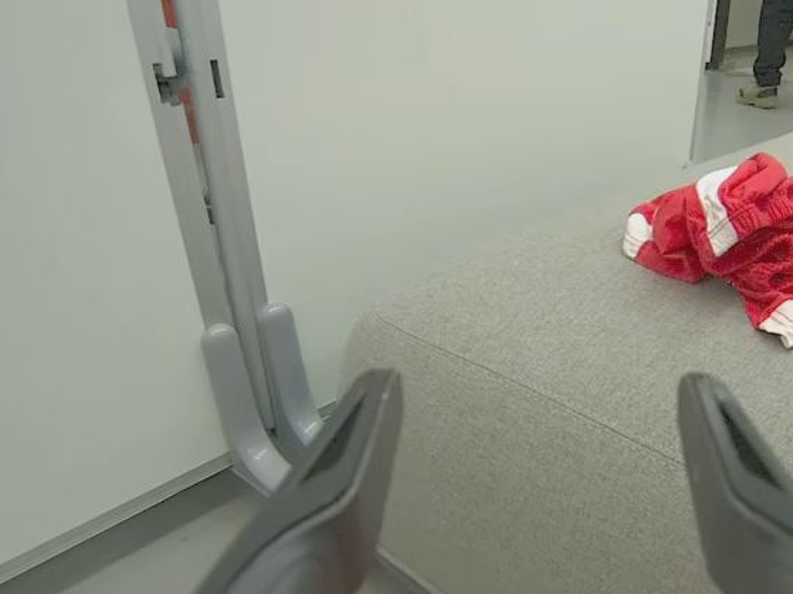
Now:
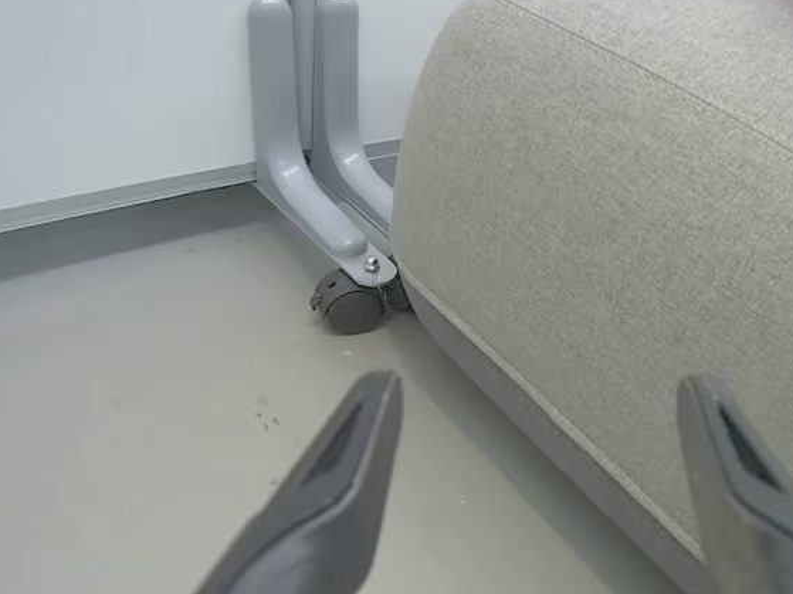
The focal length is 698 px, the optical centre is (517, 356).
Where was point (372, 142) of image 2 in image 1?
[323, 406]
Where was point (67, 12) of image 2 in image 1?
[57, 388]
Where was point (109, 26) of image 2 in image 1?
[92, 388]
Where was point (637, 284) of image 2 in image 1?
[517, 533]
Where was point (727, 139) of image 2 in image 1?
[550, 418]
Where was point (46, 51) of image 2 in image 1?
[44, 422]
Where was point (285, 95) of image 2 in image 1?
[244, 395]
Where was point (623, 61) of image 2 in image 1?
[471, 365]
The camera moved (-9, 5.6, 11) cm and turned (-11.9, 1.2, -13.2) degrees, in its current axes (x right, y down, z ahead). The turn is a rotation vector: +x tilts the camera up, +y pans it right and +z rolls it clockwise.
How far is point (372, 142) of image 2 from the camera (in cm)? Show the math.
Same point in image 1: (323, 406)
Lens distortion: small
Without the rotation = (323, 406) rotated by (11.9, -1.2, 13.2) degrees = (315, 213)
Parallax in y = 213 − 142 = 71 px
Pixels from centre = 213 − 356 = -143 px
Depth = (focal length × move down − pixels from centre × move ahead) / parallax = (698 × 5.6 − (-143) × 11) / 71 = (3908.8 − (-1573)) / 71 = 5481.8 / 71 = 77.2 cm
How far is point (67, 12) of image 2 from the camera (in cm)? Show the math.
Same point in image 1: (57, 388)
Lens distortion: too large to triangulate
Depth by eye ≈ 50.2 cm
